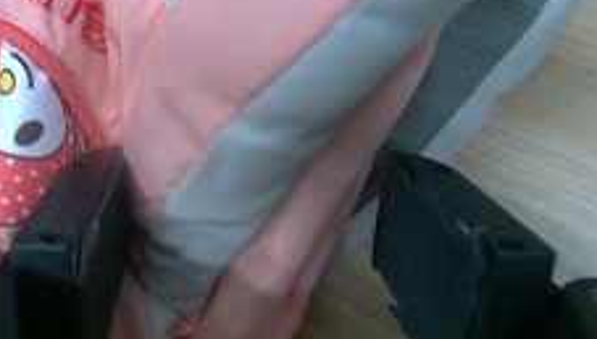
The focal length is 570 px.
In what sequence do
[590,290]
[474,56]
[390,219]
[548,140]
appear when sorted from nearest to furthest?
1. [590,290]
2. [390,219]
3. [474,56]
4. [548,140]

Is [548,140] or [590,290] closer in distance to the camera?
[590,290]

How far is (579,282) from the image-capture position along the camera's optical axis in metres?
0.074

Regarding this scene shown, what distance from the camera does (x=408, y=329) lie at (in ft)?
0.299

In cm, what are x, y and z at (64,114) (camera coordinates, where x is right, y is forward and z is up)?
(-4.0, 9.2, 0.9)

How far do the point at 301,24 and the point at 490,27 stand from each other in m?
0.071

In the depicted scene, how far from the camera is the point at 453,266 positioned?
7.8cm

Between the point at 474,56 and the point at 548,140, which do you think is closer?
the point at 474,56

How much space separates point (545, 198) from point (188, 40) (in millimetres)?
101

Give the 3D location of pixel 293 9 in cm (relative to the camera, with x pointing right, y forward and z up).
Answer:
(-0.1, 6.7, 1.9)

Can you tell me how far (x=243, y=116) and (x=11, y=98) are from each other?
1.87 inches

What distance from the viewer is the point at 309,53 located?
6.7 centimetres

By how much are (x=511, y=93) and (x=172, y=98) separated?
10.2 centimetres

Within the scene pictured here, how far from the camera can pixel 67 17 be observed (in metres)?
0.094

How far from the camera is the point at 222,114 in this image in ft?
0.236

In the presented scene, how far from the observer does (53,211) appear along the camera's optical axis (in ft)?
0.228

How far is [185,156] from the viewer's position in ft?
0.249

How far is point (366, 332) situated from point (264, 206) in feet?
0.216

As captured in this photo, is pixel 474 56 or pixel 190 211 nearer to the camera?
pixel 190 211

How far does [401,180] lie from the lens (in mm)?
92

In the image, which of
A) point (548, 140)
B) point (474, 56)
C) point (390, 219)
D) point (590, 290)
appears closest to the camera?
point (590, 290)

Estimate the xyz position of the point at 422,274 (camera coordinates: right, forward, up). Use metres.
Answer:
(0.017, 0.086, -0.015)
